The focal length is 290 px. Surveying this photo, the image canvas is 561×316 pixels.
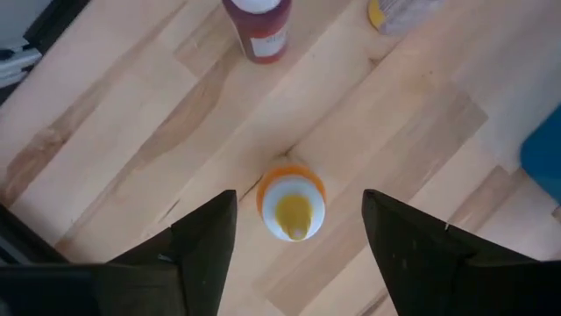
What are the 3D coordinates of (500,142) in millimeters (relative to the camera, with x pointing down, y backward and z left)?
(-11, -213, -168)

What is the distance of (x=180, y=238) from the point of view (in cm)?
6.9

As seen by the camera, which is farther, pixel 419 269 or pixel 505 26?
pixel 505 26

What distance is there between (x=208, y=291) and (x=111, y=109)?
0.188 metres

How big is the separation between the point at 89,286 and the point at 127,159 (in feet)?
0.668

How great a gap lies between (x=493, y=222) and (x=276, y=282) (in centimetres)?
17.4

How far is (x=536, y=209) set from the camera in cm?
21.7

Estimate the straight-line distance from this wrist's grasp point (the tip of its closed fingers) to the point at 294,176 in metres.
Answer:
0.020

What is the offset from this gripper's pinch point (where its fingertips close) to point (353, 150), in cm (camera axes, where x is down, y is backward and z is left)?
(-2.4, -10.4, -4.6)

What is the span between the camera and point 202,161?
8.45 inches

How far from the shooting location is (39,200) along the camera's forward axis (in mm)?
218

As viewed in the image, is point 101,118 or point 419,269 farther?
point 101,118

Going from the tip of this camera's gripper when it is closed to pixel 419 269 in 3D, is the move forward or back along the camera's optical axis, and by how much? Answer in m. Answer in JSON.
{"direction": "back", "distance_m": 0.037}

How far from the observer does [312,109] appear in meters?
0.211

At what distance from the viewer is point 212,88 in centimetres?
21.0

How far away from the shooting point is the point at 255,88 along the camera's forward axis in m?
0.210

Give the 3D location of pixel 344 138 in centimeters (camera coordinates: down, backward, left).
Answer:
(-1.4, -21.3, -4.9)

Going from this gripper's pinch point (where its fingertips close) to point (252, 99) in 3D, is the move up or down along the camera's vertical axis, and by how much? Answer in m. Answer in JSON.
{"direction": "up", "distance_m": 0.061}

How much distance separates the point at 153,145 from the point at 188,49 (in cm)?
7.6

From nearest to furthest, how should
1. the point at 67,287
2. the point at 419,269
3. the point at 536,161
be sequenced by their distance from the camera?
the point at 67,287
the point at 419,269
the point at 536,161

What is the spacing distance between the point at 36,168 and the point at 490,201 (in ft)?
1.145

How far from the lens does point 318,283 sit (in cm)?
22.2

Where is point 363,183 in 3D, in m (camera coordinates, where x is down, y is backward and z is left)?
(0.020, -0.216, -0.064)

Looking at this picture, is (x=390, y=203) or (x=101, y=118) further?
(x=101, y=118)

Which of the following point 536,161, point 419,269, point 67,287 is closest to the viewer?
point 67,287

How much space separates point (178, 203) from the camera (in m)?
0.217

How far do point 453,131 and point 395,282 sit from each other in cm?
17.0
